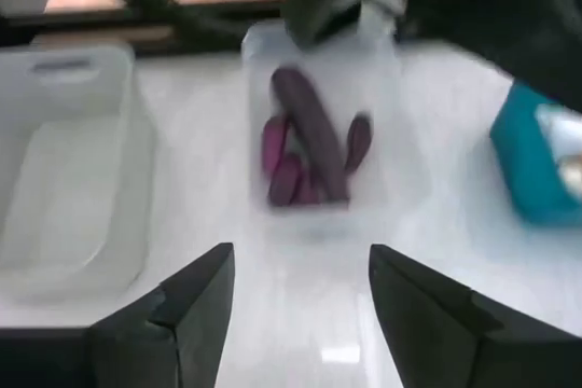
1. Is the small translucent bin at column 350, row 66 less than 20cm from the gripper's fingertips? (Y/N)
N
2. I need to know whether the slim dark purple toy eggplant at column 295, row 93 is less than 10cm from the hand's fingertips. (Y/N)
N
3. Estimate the distance from the camera to the small purple eggplant at column 360, row 135. (Unit: centimetres)
30.6cm
4. How far left or right should I steer the arm to line up with the small purple eggplant at column 360, row 135 in centimetres?
right: 6.7cm
